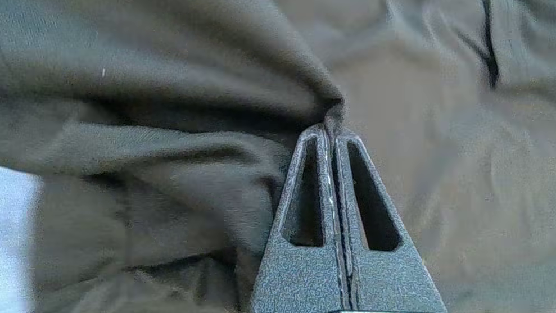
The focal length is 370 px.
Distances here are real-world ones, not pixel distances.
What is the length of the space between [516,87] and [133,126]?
0.22 meters

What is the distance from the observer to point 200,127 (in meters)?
0.15

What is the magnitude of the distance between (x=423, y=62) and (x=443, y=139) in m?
0.04

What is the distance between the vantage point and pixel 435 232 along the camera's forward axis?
0.20m

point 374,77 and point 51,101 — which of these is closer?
point 51,101

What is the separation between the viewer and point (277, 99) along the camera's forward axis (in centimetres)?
14.5

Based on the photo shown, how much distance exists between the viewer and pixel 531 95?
0.23 meters

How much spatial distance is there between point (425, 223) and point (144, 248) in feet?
0.47

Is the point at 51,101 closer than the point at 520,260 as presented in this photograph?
Yes

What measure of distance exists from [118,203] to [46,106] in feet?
0.14

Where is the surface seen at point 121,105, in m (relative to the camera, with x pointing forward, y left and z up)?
(0.140, 0.059, 0.020)

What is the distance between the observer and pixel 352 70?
0.18 metres

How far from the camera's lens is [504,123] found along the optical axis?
0.721 ft

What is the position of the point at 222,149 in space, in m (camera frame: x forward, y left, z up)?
(0.134, 0.020, 0.003)

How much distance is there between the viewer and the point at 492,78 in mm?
216

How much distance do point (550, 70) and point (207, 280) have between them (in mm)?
242

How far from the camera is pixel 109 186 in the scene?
0.14 metres

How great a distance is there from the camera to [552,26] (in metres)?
0.23

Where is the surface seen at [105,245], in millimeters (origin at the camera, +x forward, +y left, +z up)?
(138, 64, -33)
